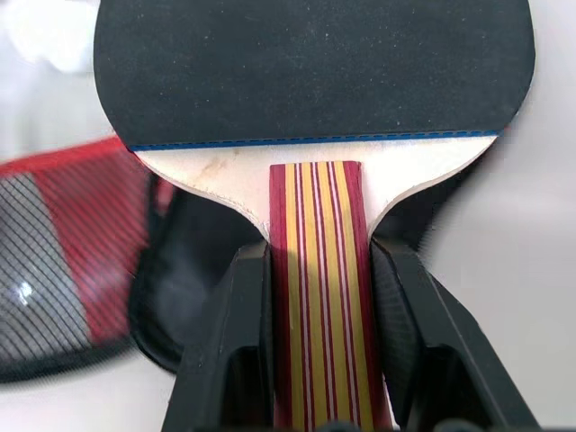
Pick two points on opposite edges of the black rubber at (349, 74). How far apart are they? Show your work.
True size ≈ 13.9 cm
Edges: (95, 74), (531, 74)
Size in the image = 531 − 95 = 436 px
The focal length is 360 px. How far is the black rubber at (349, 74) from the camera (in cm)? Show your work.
Depth = focal length × true size / size in the image = 360 × 13.9 / 436 = 11.5 cm
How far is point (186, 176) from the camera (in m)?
0.11
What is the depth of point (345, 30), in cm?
11.4
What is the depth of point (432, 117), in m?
0.11
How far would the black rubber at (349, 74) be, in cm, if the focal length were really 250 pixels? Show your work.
Depth = focal length × true size / size in the image = 250 × 13.9 / 436 = 8.0 cm
